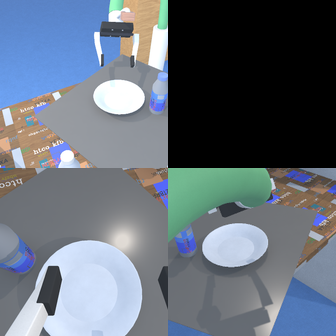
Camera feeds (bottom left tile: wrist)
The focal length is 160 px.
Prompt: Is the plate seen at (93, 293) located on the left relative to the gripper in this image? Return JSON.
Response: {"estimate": true}

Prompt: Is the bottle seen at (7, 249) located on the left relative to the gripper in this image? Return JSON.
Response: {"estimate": true}

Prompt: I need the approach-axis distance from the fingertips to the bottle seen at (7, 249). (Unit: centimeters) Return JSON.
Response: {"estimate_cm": 5.1}

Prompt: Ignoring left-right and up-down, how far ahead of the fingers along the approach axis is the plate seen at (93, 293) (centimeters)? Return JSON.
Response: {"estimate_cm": 7.3}

